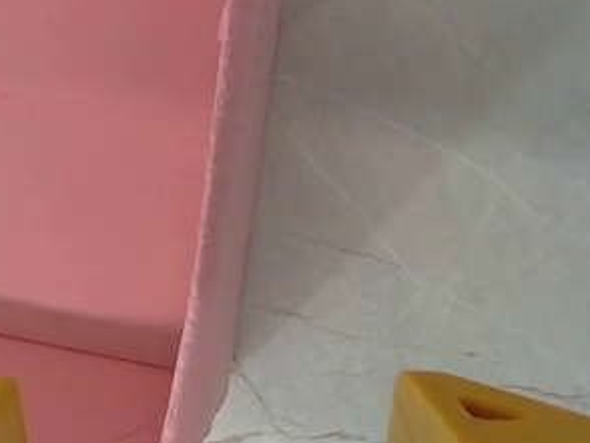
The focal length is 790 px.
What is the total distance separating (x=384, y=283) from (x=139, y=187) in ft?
0.187

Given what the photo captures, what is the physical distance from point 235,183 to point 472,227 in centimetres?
5.7

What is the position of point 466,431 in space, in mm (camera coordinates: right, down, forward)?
(16, 20, 80)

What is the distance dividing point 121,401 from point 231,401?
0.084 ft

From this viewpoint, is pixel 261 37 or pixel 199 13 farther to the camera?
pixel 199 13

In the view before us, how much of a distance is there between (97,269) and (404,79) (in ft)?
0.263

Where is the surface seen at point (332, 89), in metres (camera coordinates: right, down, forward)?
(0.008, -0.028, 0.168)

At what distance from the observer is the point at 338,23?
0.166 metres

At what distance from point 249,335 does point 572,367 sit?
0.066 meters

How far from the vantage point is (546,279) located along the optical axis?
0.171 metres

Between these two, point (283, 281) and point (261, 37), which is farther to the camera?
point (283, 281)

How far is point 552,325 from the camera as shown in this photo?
0.565 ft

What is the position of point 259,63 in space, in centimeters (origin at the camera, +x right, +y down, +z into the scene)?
(-0.6, -2.9, 14.3)

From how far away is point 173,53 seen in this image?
17.0 centimetres

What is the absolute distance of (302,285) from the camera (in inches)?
6.91

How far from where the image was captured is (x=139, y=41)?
0.170 metres

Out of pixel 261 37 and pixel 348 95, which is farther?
pixel 348 95

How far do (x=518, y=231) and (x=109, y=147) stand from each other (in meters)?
0.089

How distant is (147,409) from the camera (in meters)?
0.168

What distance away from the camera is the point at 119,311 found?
180mm

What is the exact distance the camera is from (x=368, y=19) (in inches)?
6.50
